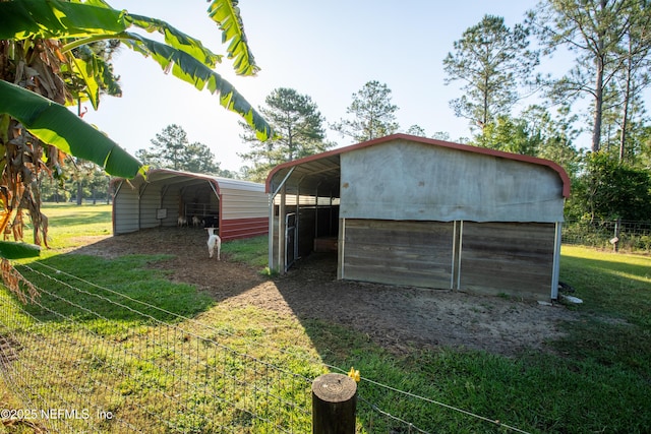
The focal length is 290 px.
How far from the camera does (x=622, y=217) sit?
14.5m

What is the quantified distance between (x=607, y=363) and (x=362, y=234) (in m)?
4.88

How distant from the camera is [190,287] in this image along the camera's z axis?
22.3 ft

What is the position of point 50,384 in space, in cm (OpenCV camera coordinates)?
(-293, 179, 305)

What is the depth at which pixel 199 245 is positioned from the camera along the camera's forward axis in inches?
487

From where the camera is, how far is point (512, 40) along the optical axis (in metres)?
18.3

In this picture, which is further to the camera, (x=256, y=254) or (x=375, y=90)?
(x=375, y=90)

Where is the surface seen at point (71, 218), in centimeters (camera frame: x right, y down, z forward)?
(-2143, 9, 2419)

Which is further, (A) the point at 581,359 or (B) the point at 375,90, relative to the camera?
(B) the point at 375,90

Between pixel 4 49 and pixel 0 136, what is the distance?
927 millimetres

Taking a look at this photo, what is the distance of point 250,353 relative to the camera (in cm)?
384

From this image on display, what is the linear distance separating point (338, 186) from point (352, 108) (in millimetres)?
16783

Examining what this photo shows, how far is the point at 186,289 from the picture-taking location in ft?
21.7

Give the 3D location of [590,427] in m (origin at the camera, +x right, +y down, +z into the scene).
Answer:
(2.48, 1.97, 2.68)

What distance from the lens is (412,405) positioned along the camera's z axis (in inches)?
115

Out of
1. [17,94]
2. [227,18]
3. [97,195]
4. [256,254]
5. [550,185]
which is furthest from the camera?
[97,195]

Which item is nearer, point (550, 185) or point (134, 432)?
point (134, 432)

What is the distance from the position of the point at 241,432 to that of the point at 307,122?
1069 inches

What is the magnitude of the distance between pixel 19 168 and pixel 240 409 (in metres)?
3.26

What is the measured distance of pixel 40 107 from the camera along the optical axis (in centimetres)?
222

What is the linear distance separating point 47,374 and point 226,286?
12.7 ft

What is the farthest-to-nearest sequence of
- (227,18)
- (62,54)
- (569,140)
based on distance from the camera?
(569,140) > (227,18) > (62,54)

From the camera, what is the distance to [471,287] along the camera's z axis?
680 cm
